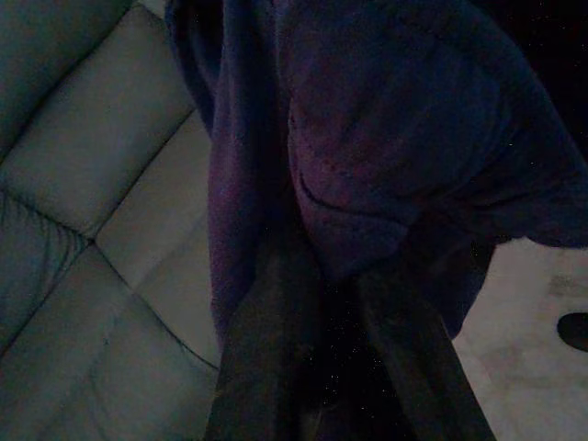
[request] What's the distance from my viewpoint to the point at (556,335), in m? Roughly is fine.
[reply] roughly 0.61 meters
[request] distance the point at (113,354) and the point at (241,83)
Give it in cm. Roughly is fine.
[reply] roughly 58 centimeters
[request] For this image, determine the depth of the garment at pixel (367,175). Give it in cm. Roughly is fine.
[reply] roughly 6 centimeters
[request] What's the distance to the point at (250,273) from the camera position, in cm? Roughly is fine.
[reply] roughly 9 centimeters
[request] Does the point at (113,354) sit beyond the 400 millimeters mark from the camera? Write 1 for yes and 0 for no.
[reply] 1
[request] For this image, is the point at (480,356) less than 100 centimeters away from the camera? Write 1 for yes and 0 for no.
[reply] 1
